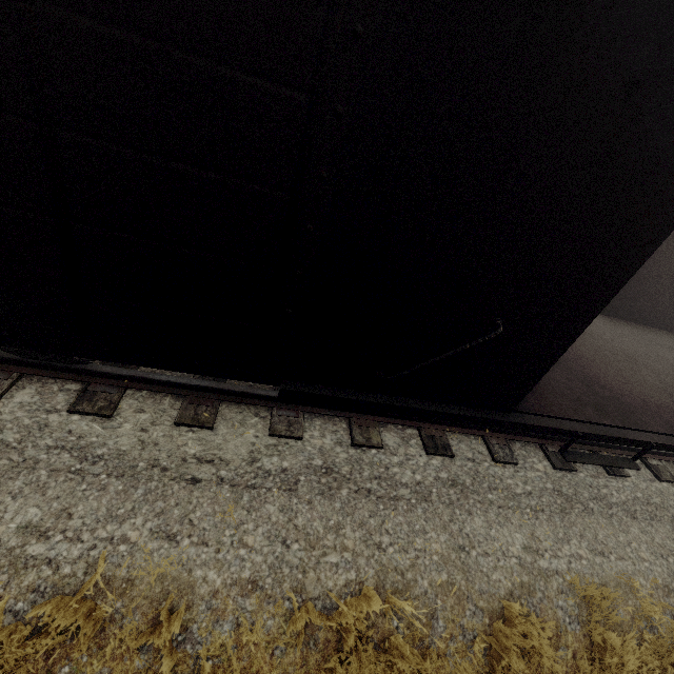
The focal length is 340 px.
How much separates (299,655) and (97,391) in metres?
3.25

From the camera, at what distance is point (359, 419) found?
4.49 m

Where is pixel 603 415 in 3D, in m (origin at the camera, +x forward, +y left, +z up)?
(4.04, -3.20, -0.94)

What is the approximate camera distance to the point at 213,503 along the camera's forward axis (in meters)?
3.36

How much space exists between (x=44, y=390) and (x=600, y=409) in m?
6.40

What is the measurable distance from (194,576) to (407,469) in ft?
8.19

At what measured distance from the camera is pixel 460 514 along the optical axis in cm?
406

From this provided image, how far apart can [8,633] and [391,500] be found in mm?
3325

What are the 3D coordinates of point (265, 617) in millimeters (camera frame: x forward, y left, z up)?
(2889, 609, -2406)

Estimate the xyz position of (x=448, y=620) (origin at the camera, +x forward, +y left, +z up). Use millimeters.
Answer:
(3271, -1079, -2755)

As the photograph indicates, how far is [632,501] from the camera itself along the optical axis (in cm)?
493

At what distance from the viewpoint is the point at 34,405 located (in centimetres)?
345

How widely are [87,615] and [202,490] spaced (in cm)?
116

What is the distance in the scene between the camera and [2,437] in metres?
3.18

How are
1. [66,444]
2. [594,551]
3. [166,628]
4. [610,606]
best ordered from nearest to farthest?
[166,628]
[66,444]
[610,606]
[594,551]

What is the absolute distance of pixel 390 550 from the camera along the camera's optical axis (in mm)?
3490

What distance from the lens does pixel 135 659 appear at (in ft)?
8.43

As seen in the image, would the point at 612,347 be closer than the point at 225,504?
No

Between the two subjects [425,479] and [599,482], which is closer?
[425,479]

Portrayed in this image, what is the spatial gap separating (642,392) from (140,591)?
6.46 m

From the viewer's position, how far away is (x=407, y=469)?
13.7 ft

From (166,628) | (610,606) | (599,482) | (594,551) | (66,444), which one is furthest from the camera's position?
(599,482)
